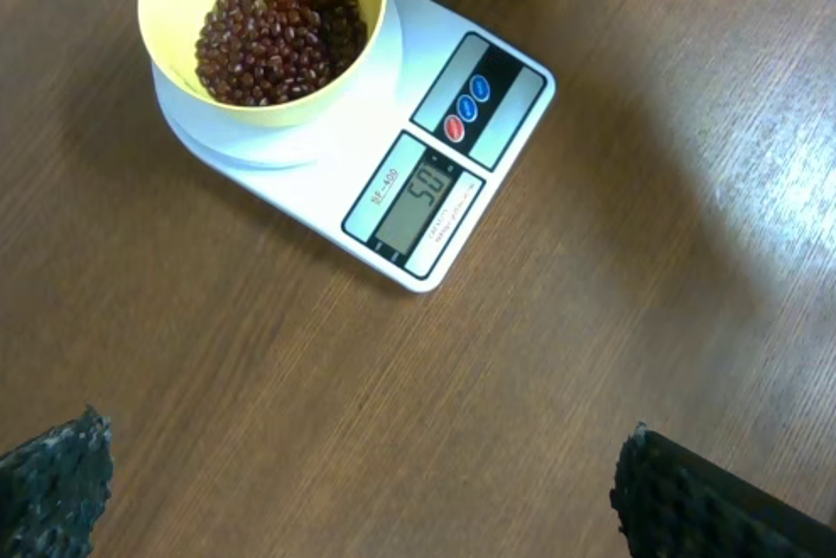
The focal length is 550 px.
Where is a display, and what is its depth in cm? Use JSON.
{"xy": [423, 195], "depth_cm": 30.5}
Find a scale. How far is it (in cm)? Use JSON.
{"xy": [384, 173], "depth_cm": 30.5}
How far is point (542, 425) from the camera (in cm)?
29.5
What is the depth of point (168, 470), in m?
0.30
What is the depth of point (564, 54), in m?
0.34
